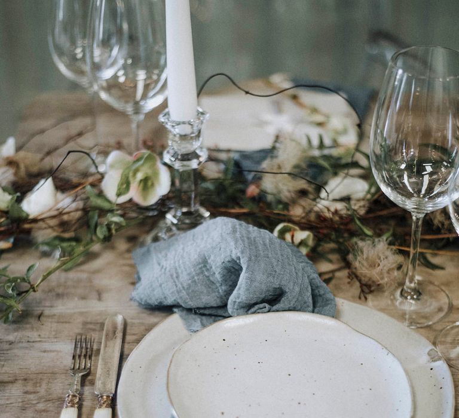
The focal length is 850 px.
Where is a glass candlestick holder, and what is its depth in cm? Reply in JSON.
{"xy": [183, 174], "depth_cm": 89.0}
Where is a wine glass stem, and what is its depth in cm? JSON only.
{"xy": [413, 263], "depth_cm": 82.3}
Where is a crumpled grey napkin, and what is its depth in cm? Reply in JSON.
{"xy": [227, 274], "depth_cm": 78.6}
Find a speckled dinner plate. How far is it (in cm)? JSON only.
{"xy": [285, 371], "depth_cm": 71.7}
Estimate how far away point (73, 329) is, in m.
0.802
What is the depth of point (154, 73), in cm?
99.0
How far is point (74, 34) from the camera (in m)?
1.154
